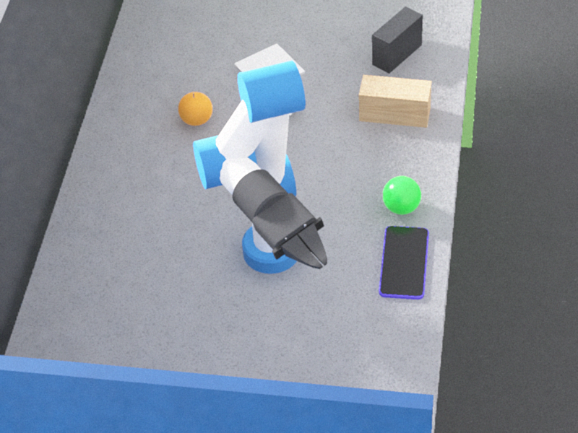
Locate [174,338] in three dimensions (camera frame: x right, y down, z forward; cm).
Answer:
(-18.7, 19.9, 244.2)

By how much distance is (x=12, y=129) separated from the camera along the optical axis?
2.455m

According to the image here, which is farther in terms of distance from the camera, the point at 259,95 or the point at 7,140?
the point at 7,140

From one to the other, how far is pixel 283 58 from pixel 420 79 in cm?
26.8

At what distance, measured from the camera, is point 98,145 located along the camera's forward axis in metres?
2.752

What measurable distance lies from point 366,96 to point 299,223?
62.6cm

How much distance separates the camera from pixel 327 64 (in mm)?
2873

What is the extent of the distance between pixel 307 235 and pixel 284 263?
0.376 m

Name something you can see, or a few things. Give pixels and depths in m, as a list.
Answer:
- phone (404,263): 2.518 m
- box (397,40): 2.807 m

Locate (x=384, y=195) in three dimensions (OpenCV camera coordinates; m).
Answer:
(0.165, -0.037, 2.575)

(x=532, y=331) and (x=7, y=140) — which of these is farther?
(x=532, y=331)

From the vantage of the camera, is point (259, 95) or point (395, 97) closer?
point (259, 95)

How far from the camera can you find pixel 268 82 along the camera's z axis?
7.011 ft

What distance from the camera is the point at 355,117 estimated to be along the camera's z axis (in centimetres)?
277.2

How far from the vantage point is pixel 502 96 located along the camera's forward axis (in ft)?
12.612

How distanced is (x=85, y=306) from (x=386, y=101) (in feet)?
2.192

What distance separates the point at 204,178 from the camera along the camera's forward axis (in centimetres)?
224.6

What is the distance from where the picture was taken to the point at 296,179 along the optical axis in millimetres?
2672
